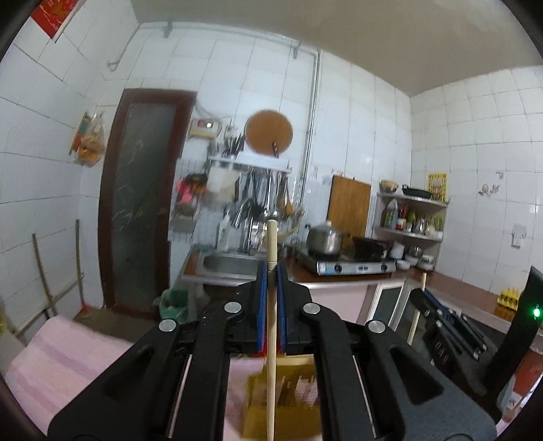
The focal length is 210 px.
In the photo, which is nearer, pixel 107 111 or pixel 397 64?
pixel 107 111

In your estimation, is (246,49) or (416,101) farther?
(416,101)

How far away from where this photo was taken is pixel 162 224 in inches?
54.99

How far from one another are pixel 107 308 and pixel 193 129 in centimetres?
170.2

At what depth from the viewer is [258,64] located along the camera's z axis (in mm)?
1421

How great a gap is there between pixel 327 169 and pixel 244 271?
3.542ft

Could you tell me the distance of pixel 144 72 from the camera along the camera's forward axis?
1.179 metres

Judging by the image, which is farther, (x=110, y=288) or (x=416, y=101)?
(x=416, y=101)

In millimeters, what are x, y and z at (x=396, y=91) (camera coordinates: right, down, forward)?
(1488, -1493, 1840)

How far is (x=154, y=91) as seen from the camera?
1241 mm

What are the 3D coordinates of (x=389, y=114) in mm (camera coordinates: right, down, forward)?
(1294, -1117, 1830)

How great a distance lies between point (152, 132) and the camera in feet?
4.257

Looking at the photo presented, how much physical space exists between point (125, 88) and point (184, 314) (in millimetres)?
1781

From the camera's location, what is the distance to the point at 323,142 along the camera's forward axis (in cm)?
164.0

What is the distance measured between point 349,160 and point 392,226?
71.3 centimetres

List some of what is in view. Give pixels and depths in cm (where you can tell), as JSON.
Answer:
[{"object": "yellowish wooden utensil box", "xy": [288, 400]}, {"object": "steel sink", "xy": [231, 263], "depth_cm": 121.0}, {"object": "pink striped cloth", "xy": [68, 366]}]

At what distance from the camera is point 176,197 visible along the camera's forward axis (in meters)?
1.378

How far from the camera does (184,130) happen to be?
1353 mm
